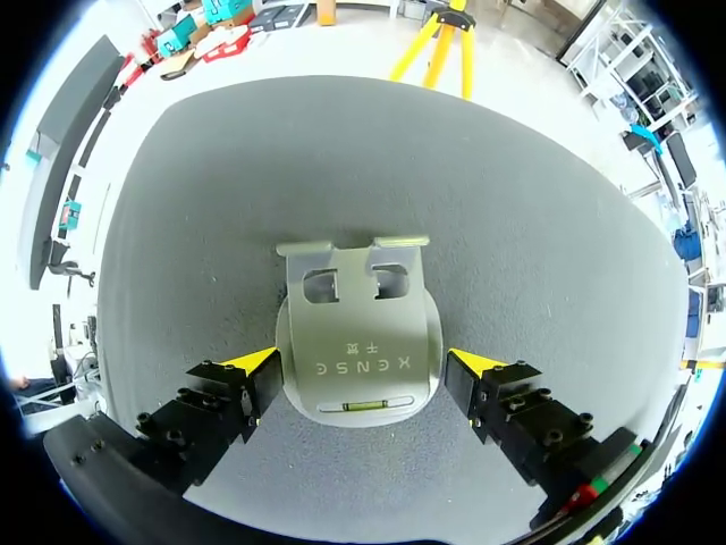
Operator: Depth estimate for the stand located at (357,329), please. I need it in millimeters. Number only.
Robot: 96
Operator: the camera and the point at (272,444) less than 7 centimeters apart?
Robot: No
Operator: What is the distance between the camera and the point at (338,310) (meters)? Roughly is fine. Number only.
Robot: 0.10
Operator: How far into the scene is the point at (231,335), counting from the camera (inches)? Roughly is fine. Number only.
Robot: 4
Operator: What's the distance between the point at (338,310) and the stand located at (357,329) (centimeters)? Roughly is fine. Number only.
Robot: 1
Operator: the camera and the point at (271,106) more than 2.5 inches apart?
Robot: Yes
